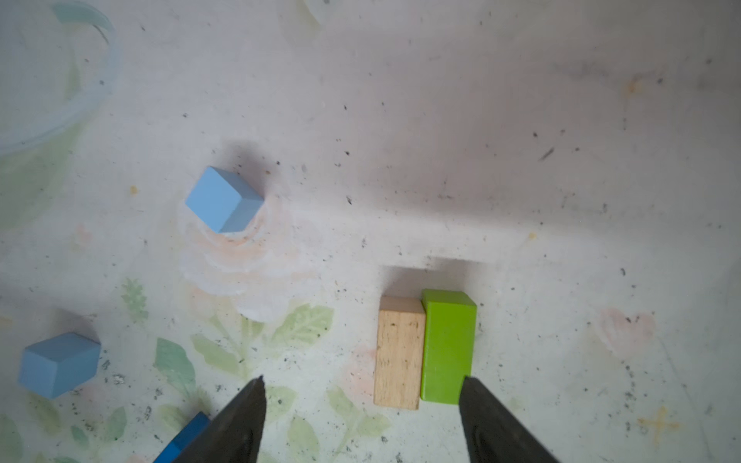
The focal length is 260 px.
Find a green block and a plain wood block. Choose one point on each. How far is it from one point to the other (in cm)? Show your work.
Green block: pixel (449, 306), depth: about 15.6 cm
Plain wood block: pixel (402, 312), depth: about 15.9 cm
Gap across the image: about 2.8 cm
Depth gap = 15.9 - 15.6 = 0.3 cm
Total distance = sqrt(gap across the image^2 + depth gap^2) = sqrt(2.8^2 + 0.3^2) = 2.8 cm
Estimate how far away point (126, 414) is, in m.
0.22
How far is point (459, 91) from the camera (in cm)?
17.2
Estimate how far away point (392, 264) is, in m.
0.19
